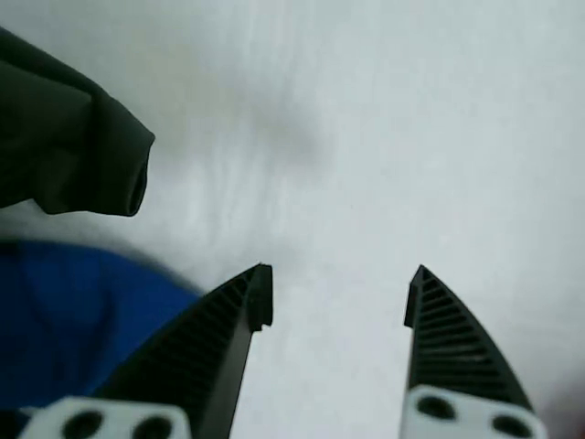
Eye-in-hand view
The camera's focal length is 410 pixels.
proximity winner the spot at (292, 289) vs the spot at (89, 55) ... The spot at (89, 55)
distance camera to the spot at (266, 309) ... 5.0 in
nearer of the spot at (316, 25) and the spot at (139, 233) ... The spot at (316, 25)
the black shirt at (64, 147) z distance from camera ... 5.3 in
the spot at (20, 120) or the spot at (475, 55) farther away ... The spot at (475, 55)
